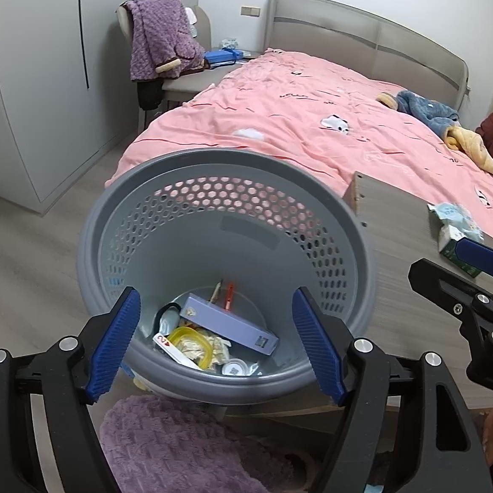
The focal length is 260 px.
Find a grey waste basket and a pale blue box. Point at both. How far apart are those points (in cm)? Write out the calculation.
Grey waste basket: at (227, 180), depth ~ 32.1 cm
Pale blue box: at (229, 324), depth ~ 35.7 cm
Difference across the image ~ 19.6 cm
Depth difference = 35.7 - 32.1 = 3.6 cm
Total distance = sqrt(difference across the image**2 + depth difference**2) = sqrt(19.6**2 + 3.6**2) = 19.9 cm
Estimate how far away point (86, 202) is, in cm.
118.3
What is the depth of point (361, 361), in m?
0.066
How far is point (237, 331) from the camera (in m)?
0.356
